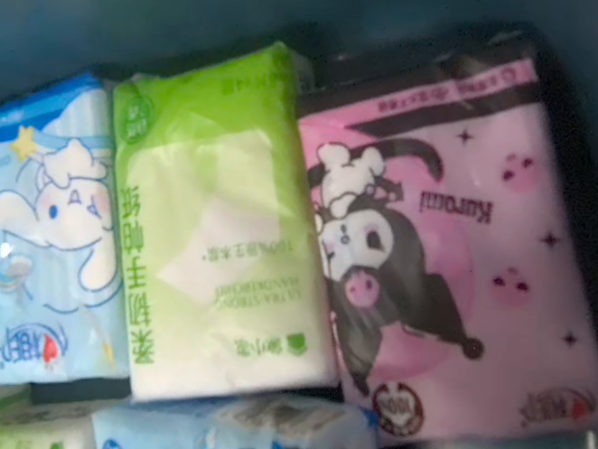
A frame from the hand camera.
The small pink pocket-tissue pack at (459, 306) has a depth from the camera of 11.9 centimeters.
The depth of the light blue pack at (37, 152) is 16.2 centimeters.
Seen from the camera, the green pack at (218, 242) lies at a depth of 14.0 centimeters.
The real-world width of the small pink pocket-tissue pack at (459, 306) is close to 4.8 centimeters.
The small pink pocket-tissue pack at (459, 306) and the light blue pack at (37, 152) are 11.2 centimeters apart.
